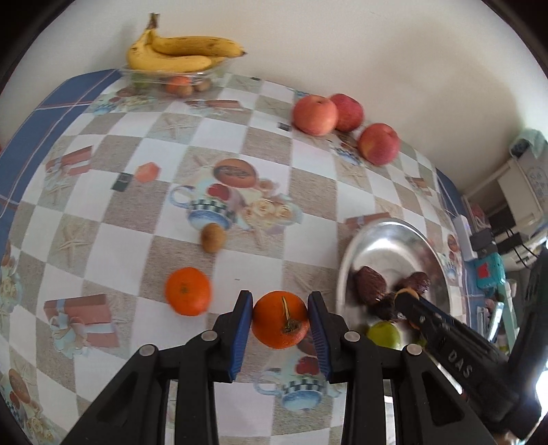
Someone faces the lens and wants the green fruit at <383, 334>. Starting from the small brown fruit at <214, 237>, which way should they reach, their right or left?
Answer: left
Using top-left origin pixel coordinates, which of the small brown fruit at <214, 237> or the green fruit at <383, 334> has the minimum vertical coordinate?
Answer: the small brown fruit
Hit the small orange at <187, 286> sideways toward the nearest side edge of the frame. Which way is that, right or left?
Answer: left
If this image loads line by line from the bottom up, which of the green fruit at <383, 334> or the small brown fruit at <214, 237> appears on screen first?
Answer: the green fruit
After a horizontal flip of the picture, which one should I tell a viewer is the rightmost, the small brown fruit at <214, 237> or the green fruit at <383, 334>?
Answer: the small brown fruit
